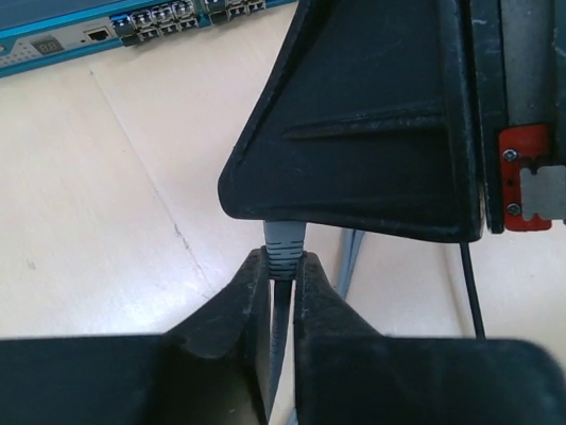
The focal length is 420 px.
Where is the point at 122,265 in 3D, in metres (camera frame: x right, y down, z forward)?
(-0.111, 0.037, 0.293)

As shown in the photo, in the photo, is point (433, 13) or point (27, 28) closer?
point (433, 13)

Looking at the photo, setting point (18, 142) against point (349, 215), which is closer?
point (349, 215)

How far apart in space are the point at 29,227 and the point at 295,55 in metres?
0.272

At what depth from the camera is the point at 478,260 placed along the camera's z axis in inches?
11.59

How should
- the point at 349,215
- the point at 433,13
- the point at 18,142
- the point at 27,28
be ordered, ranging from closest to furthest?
1. the point at 433,13
2. the point at 349,215
3. the point at 27,28
4. the point at 18,142

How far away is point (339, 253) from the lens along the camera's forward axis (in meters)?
0.295

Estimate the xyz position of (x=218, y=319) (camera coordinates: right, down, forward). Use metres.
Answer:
(-0.013, 0.022, 0.086)

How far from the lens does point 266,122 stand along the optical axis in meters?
0.114

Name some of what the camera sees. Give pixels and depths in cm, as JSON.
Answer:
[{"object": "grey plug", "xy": [283, 240], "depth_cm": 13.7}]

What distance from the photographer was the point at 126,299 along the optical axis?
289 millimetres

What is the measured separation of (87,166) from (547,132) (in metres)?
0.302

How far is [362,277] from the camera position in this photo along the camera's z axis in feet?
0.959

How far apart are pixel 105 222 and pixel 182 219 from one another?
0.054m

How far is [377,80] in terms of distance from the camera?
0.091 meters

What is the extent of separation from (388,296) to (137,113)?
0.227 meters

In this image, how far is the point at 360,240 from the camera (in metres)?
0.293

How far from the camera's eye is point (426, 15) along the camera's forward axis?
8.1 cm
